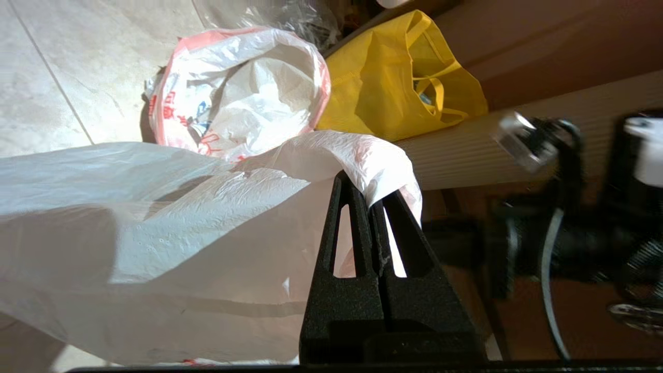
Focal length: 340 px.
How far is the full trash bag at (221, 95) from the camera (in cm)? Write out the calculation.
Physical size ≈ 31.8 cm
Edges: (149, 100), (330, 89)
Size in pixels = √((330 − 149)² + (100 − 89)²) = 181 px
Distance = focal length × physical size ÷ size in pixels = 340 × 31.8 ÷ 181 = 59.7 cm
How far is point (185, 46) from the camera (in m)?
0.53
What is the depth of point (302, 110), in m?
0.59
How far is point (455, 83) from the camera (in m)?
0.69
